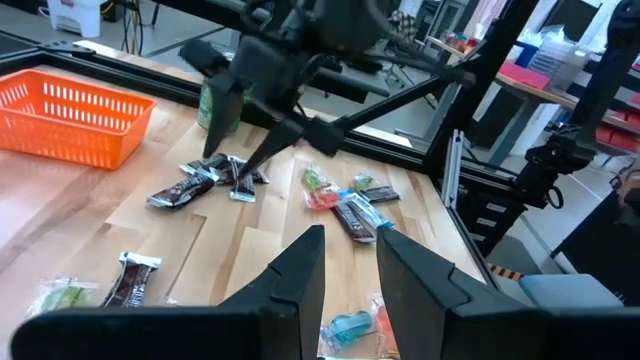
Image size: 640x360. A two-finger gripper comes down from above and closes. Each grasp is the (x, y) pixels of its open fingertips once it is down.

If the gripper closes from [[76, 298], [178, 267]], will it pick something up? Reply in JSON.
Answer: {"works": false, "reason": "slips"}

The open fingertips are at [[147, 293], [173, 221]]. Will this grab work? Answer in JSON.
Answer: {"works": false, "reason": "finger_hits_object"}

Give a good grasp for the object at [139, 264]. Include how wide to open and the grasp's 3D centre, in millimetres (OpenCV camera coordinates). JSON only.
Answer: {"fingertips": [[102, 279], [165, 284]], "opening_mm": 47, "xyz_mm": [-156, 83, 267]}

